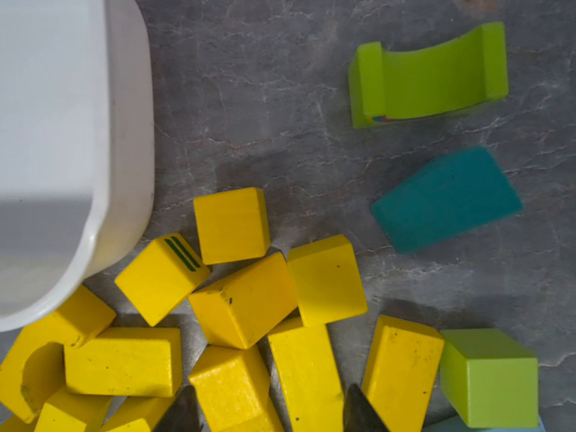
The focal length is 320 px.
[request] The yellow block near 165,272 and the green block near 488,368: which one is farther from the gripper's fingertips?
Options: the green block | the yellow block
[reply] the green block
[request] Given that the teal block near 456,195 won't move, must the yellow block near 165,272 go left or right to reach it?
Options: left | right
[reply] right
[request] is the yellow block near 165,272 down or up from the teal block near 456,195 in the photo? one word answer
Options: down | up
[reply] down
